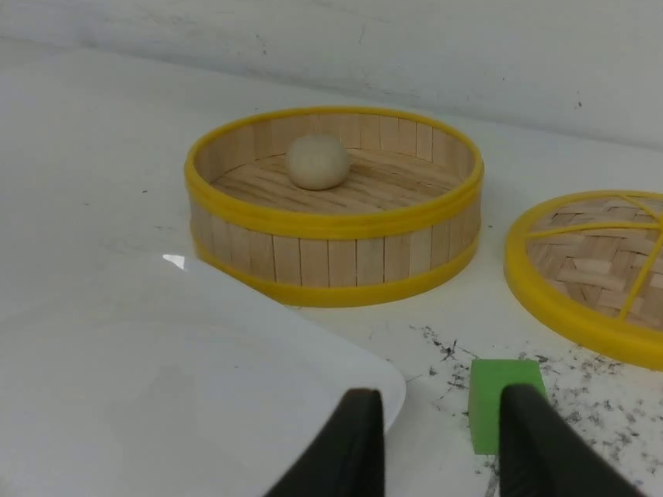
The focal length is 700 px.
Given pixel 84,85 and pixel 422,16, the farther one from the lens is pixel 84,85.
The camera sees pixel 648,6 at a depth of 0.640 metres.
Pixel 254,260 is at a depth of 0.471 metres.
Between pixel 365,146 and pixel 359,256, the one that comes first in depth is pixel 359,256.
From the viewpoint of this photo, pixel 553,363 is 0.409 metres away.
